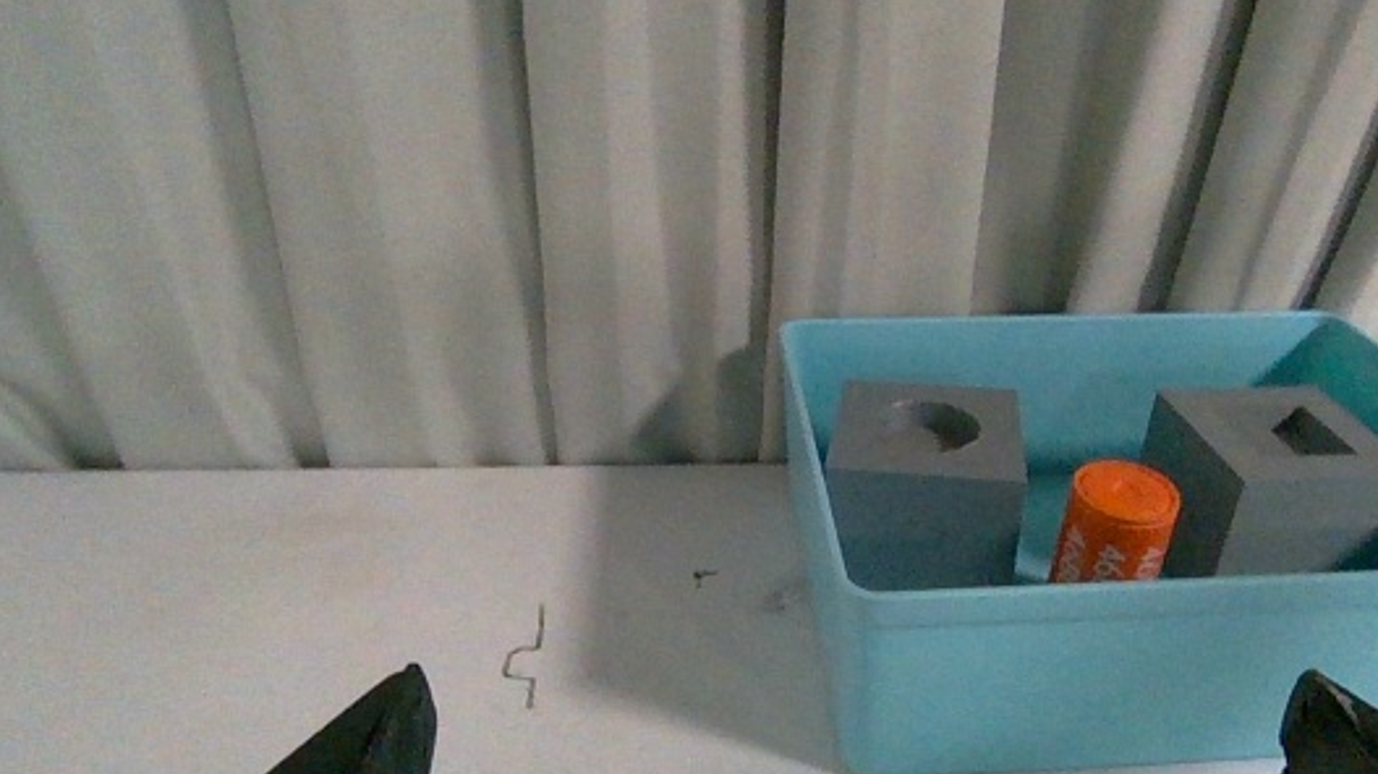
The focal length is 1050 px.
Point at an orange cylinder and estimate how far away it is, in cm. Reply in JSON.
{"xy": [1123, 505], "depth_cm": 43.1}
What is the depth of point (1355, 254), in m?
0.580
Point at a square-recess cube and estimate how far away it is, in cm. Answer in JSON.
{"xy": [1293, 485], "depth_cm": 46.8}
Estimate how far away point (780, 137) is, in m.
0.521
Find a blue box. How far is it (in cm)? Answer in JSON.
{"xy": [971, 681], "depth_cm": 39.1}
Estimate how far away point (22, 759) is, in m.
0.436
